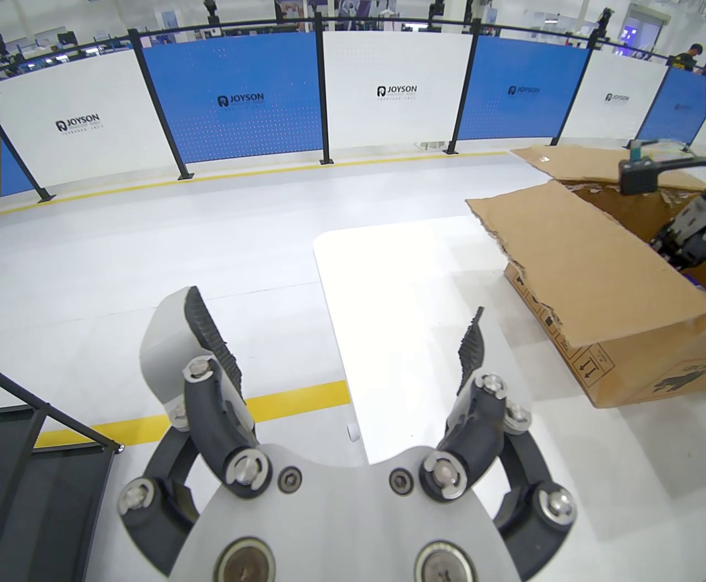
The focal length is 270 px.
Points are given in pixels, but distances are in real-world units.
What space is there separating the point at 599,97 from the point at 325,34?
3.242 meters

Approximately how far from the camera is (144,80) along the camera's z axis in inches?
78.16

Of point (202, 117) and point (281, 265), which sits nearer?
point (281, 265)

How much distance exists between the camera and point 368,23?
2370 mm

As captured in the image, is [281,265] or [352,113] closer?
[281,265]

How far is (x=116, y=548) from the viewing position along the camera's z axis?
669 mm

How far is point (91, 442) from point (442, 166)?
320.2 centimetres

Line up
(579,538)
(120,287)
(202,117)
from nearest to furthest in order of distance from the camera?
1. (579,538)
2. (120,287)
3. (202,117)

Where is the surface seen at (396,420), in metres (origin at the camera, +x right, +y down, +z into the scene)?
(0.056, 0.127, 0.270)

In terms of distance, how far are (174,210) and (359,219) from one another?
1.479 meters

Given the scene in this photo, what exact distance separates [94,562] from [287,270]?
132.8 cm

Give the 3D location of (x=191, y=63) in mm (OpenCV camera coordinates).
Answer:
(-1220, -1887, 1989)

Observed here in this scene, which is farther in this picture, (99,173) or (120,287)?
(99,173)

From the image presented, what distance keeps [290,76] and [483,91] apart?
1.937 metres

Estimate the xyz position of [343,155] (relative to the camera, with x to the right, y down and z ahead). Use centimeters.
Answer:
(1.7, -150.7, 276.9)

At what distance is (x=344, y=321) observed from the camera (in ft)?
1.199

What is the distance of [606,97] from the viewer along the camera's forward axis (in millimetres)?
2761

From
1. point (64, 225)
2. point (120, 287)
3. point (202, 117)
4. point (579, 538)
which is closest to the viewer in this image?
point (579, 538)

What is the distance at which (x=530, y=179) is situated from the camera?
2.457m

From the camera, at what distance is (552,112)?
281.1 centimetres

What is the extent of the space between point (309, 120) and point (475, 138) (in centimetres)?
185.6

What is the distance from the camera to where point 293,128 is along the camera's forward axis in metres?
2.492

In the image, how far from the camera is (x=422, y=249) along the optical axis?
0.486 m
